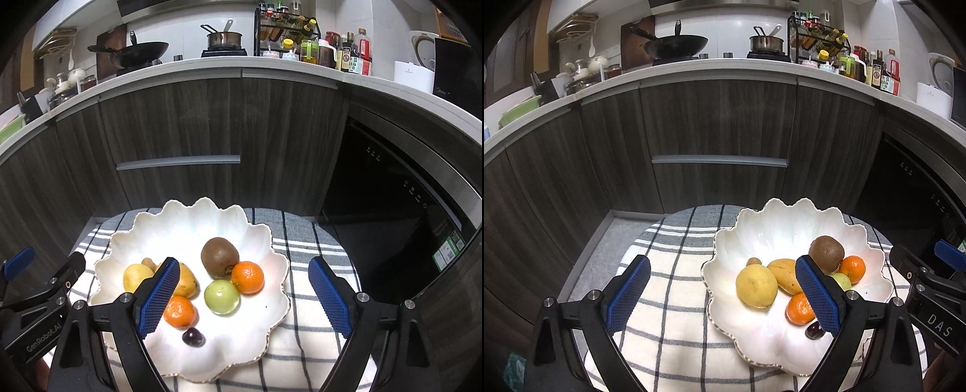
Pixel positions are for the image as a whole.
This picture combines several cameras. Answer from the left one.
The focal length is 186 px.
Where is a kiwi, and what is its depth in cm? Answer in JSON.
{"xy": [219, 257], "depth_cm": 25.3}
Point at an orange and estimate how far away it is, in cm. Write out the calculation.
Position in the image: (247, 276)
Edges: (235, 286), (261, 268)
Apparent span = sqrt((261 - 235)^2 + (286 - 268)^2) = 32 px
Real span: about 4.2 cm
Depth = focal length * real span / apparent span = 186 * 4.2 / 32 = 24.4 cm
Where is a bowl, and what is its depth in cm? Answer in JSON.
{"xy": [271, 271], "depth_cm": 24.8}
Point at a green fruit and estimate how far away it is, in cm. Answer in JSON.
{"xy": [222, 296], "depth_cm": 21.4}
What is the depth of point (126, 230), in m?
0.36
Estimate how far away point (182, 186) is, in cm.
80.8
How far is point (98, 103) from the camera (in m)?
0.52
